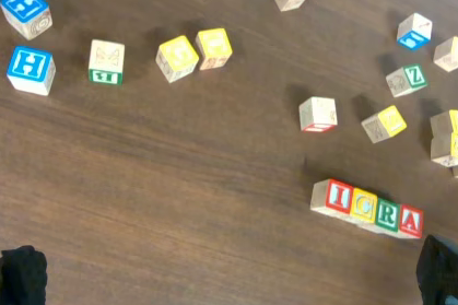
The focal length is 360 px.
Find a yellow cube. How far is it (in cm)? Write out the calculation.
Location: (212, 38)
Endpoints: (211, 29), (217, 67)
Apparent size = sqrt((217 - 211)^2 + (67 - 29)^2) = 38 px
Physical size ≈ 4.0 cm
Depth = focal length * physical size / apparent size = 360 * 4.0 / 38 = 37.9 cm
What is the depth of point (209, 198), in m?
0.356
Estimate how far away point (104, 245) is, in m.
0.317
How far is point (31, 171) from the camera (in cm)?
31.5
